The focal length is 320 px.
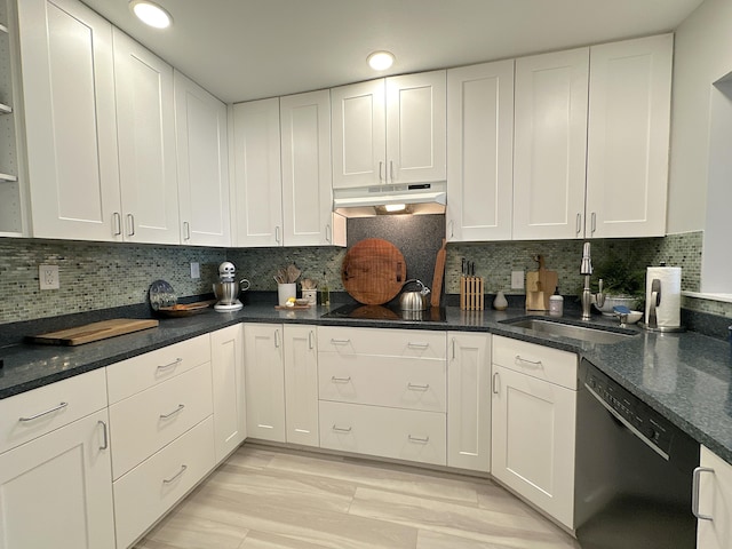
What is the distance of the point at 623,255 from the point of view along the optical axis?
2055mm

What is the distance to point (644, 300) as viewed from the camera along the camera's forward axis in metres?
1.80

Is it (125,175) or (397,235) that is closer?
(125,175)

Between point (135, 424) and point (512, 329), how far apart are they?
1.77 meters

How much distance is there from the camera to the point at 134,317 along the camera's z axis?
1975 mm

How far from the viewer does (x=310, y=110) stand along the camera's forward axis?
2201 millimetres

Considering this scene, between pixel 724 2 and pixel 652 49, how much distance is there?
33 centimetres

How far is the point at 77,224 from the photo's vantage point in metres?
1.39

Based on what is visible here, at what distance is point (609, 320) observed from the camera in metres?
1.77

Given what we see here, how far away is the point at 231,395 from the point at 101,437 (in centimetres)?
80

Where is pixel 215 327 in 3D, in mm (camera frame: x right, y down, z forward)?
(-856, 303, 1830)

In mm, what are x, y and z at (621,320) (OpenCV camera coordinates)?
(1330, 241, 1672)

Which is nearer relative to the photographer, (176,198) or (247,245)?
(176,198)

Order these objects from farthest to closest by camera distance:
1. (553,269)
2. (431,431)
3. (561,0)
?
1. (553,269)
2. (431,431)
3. (561,0)

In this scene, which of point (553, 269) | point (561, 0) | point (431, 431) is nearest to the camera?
point (561, 0)

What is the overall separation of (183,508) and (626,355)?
2.14 m

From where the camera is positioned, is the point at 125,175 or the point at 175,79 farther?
the point at 175,79

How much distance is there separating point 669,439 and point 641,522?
1.11ft

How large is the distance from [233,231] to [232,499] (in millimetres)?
1686

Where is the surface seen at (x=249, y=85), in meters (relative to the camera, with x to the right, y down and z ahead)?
(-0.76, -1.24, 2.11)

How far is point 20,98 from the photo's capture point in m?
1.21

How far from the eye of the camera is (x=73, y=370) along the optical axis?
43.9 inches

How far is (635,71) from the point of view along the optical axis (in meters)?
1.70
